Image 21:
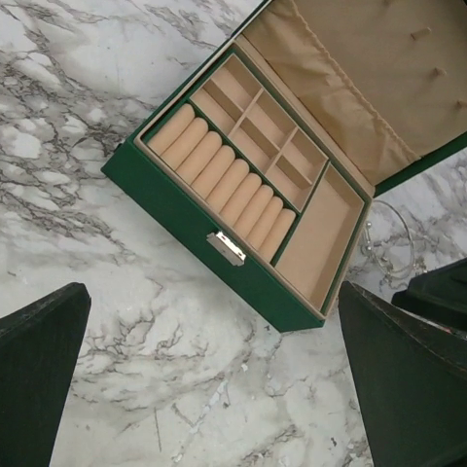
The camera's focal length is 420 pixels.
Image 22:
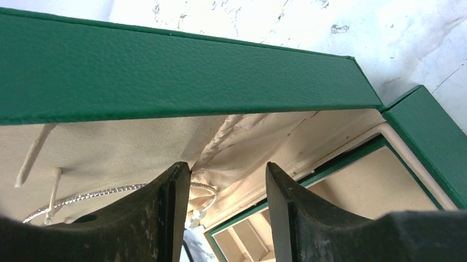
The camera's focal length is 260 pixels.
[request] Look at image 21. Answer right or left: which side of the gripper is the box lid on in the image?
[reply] right
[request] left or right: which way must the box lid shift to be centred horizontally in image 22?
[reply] right
